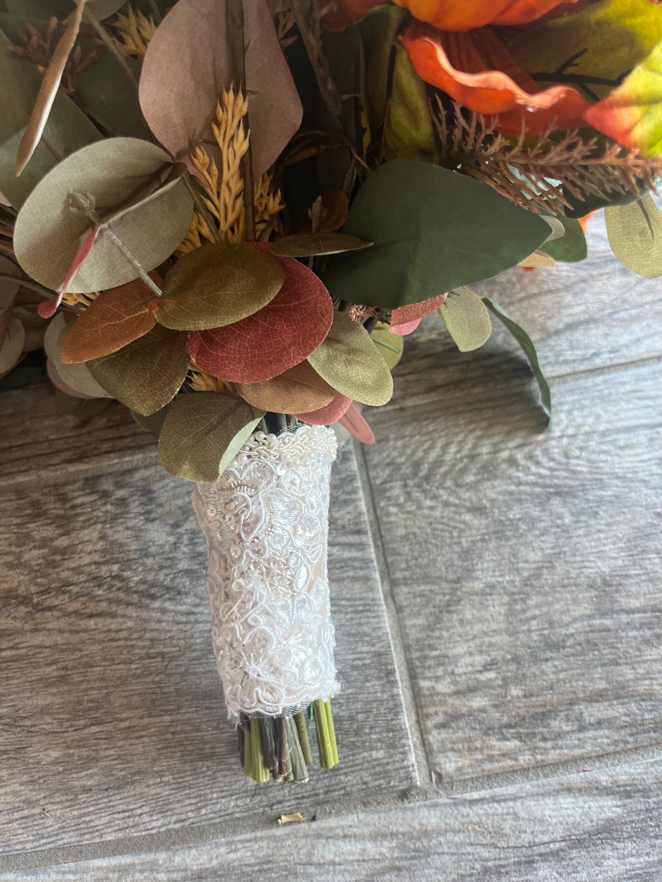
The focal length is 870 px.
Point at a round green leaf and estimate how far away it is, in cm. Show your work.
Pixel: (427, 235)
Edges: (321, 276), (540, 218)
Size in the image = √((540 - 321)² + (276 - 218)²) = 227 px
True size ≈ 7.3 cm
Depth = focal length × true size / size in the image = 870 × 7.3 / 227 = 28.0 cm
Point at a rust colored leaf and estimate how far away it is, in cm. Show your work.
Pixel: (267, 331)
Edges: (207, 371), (325, 290)
Size in the image = √((325 - 207)² + (371 - 290)²) = 143 px
True size ≈ 4.8 cm
Depth = focal length × true size / size in the image = 870 × 4.8 / 143 = 29.2 cm
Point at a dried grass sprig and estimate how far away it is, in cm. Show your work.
Pixel: (229, 180)
Edges: (226, 240), (231, 88)
Size in the image = √((231 - 226)² + (240 - 88)²) = 152 px
True size ≈ 4.9 cm
Depth = focal length × true size / size in the image = 870 × 4.9 / 152 = 28.0 cm
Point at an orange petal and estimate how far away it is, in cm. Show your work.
Pixel: (490, 80)
Edges: (402, 36), (582, 124)
Size in the image = √((582 - 402)² + (124 - 36)²) = 200 px
True size ≈ 5.7 cm
Depth = focal length × true size / size in the image = 870 × 5.7 / 200 = 24.8 cm
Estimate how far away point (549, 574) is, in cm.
46.7
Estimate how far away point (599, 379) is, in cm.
51.2
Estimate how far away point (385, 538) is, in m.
0.48
